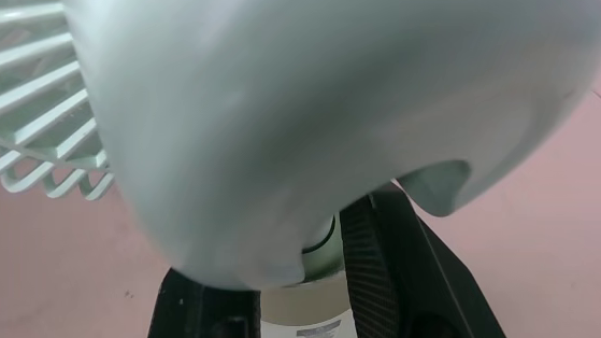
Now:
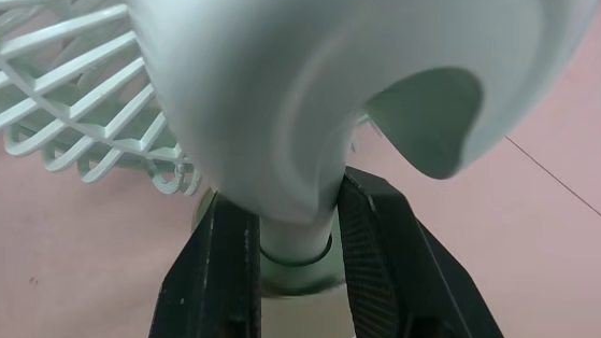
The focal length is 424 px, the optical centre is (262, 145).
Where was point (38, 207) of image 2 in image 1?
[133, 217]
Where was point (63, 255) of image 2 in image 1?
[159, 271]
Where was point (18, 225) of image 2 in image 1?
[116, 236]
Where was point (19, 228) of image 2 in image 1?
[117, 239]
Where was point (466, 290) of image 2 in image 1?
on the gripper
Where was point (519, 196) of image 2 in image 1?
out of view
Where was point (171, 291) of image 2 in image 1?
on the gripper
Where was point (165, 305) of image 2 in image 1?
on the gripper
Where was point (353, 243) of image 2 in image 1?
on the gripper
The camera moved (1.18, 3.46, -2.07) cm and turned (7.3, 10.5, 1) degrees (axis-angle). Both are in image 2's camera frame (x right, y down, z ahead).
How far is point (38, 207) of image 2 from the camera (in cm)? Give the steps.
Match in image 1: (133, 217)
Lens distortion: small
Without the rotation = (133, 217) rotated by (-7.3, -10.5, -1) degrees = (38, 286)
Parallax in y = 286 - 207 = 79 px
Pixels from centre = 286 - 145 = 141 px
Depth = (focal length · move down - pixels from centre · move ahead) / parallax = (424 · 3.46 - 141 · (-2.07)) / 79 = (1467.04 - (-291.87)) / 79 = 1758.91 / 79 = 22.3 cm
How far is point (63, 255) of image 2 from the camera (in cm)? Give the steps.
Match in image 1: (159, 271)
Lens distortion: small
Without the rotation = (159, 271) rotated by (-7.3, -10.5, -1) degrees = (67, 346)
Parallax in y = 346 - 255 = 91 px
Pixels from centre = 346 - 145 = 201 px
Depth = (focal length · move down - pixels from centre · move ahead) / parallax = (424 · 3.46 - 201 · (-2.07)) / 91 = (1467.04 - (-416.07)) / 91 = 1883.11 / 91 = 20.7 cm
